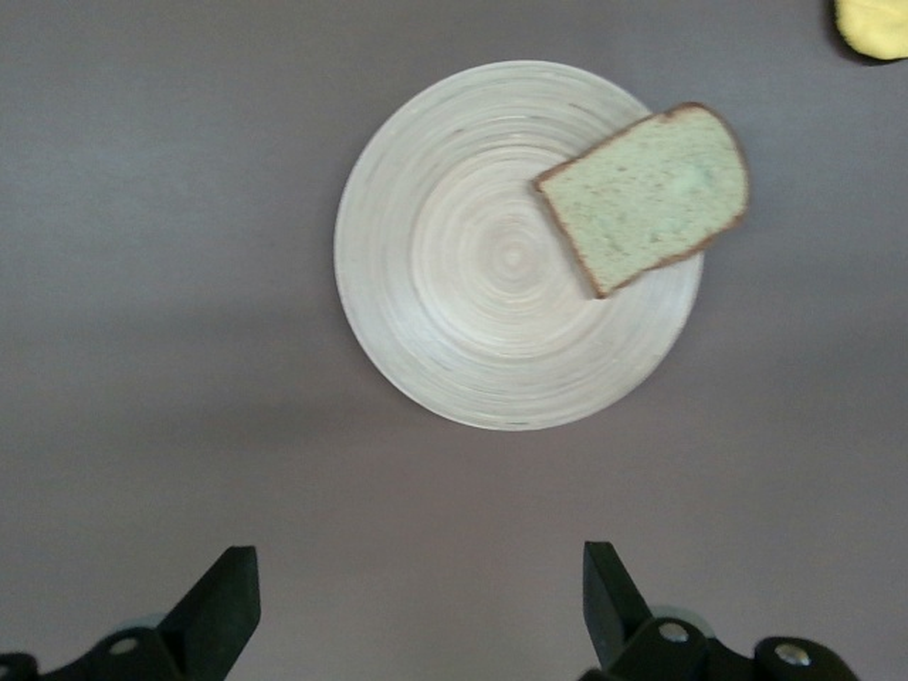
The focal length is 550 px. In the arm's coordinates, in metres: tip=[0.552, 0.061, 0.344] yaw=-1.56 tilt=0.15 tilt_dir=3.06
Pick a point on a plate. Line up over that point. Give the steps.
Plate: at (471, 305)
Going straight down, the gripper lands at: (451, 325)
Error right in the picture ≈ 0.018 m
Error up in the picture ≈ 0.017 m
Picture right, in the arm's axes = (cos(yaw), sin(yaw)) = (cos(-1.56), sin(-1.56)) = (0.011, -1.000)
Picture up, in the arm's axes = (-sin(yaw), cos(yaw)) = (1.000, 0.011)
Move = error right × picture right + error up × picture up = 0.018 × (0.011, -1.000) + 0.017 × (1.000, 0.011) = (0.017, -0.018) m
Target = tip + move = (0.552, 0.061) + (0.017, -0.018) = (0.569, 0.043) m
Length of the move = √(0.017² + (-0.018)²) = 0.025 m
Lined up before moving (within 0.02 m)? 0.025 ≥ 0.02, so no
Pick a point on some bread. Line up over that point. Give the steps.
Bread: at (650, 195)
Going straight down, the gripper lands at: (451, 325)
Error right in the picture ≈ 0.160 m
Error up in the picture ≈ 0.109 m
Picture right, in the arm's axes = (cos(yaw), sin(yaw)) = (cos(-1.56), sin(-1.56)) = (0.011, -1.000)
Picture up, in the arm's axes = (-sin(yaw), cos(yaw)) = (1.000, 0.011)
Move = error right × picture right + error up × picture up = 0.160 × (0.011, -1.000) + 0.109 × (1.000, 0.011) = (0.111, -0.159) m
Target = tip + move = (0.552, 0.061) + (0.111, -0.159) = (0.663, -0.098) m
Length of the move = √(0.111² + (-0.159)²) = 0.194 m
Lined up before moving (within 0.02 m)? 0.194 ≥ 0.02, so no
